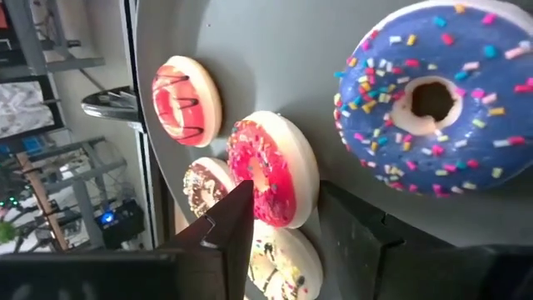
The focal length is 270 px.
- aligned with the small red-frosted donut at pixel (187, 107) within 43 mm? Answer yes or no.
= No.
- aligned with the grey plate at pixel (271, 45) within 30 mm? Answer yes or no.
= No.
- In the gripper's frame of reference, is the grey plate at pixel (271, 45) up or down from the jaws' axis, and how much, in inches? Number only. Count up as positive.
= 2.2
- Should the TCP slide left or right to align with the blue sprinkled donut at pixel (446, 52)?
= right
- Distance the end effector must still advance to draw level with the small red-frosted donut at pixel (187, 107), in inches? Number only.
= 1.5
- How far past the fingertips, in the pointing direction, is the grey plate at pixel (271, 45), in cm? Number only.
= 1.7
